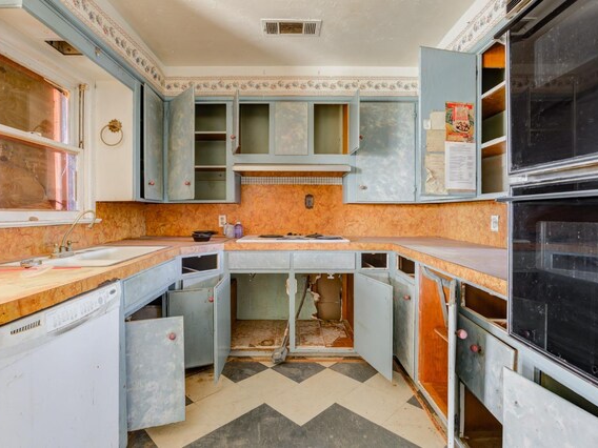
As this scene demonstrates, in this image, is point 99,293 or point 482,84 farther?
point 482,84

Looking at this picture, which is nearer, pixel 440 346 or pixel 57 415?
pixel 57 415

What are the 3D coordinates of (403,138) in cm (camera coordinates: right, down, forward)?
(96, -79, 262)

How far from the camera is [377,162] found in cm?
261

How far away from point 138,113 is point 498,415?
2.74 meters

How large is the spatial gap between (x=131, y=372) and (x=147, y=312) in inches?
27.0

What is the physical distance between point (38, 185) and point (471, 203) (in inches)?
118

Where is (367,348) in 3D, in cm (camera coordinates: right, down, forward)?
(48, 88, 199)

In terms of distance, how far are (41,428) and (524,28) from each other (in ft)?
6.09

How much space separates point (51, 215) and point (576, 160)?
2.36 metres

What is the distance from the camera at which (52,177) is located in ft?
5.65

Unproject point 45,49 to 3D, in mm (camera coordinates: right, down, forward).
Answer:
(-1430, -983, 1537)

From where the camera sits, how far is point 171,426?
150 centimetres

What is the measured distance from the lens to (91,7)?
1613 millimetres

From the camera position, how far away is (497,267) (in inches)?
48.6

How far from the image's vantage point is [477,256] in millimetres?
1572

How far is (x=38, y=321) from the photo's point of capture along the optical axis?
0.82 metres

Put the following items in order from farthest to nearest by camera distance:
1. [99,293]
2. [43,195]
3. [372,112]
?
[372,112] → [43,195] → [99,293]

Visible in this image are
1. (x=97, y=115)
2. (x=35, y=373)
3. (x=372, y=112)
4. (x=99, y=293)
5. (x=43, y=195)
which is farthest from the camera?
(x=372, y=112)

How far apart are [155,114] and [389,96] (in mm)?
2084

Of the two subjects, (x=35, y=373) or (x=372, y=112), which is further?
(x=372, y=112)

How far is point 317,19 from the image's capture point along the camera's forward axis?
201 cm

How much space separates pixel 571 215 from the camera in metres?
0.71
